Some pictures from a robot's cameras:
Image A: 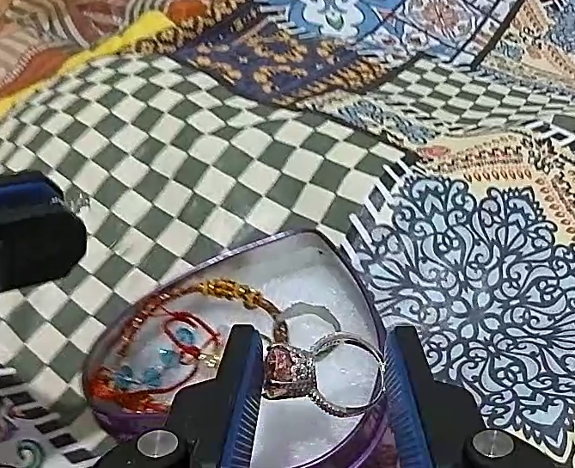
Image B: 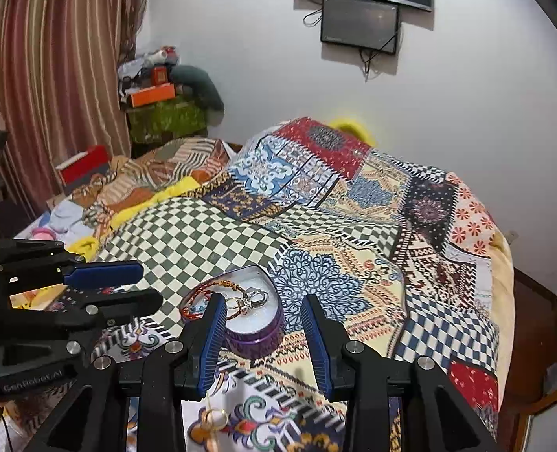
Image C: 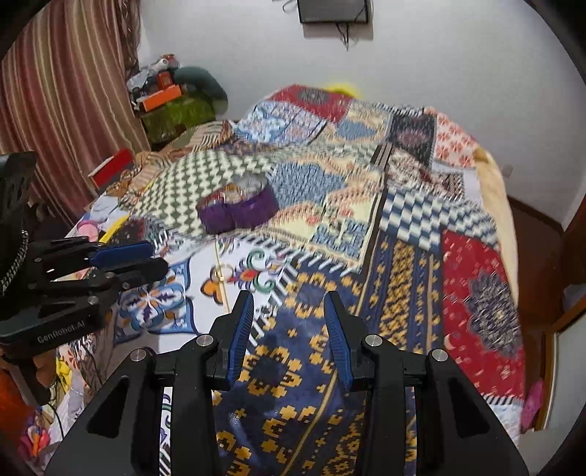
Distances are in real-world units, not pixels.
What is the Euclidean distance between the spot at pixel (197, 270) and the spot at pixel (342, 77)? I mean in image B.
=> The distance is about 128.4 centimeters.
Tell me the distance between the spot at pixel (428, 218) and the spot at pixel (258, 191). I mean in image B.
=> It comes to 41.7 centimeters.
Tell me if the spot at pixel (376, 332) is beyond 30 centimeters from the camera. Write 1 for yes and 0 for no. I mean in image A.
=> 0
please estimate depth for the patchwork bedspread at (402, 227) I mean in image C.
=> Roughly 24.1 centimeters from the viewpoint.
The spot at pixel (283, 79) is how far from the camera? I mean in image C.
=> About 122.2 centimeters from the camera.
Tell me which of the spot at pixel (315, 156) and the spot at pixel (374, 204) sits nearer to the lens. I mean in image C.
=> The spot at pixel (374, 204) is nearer.
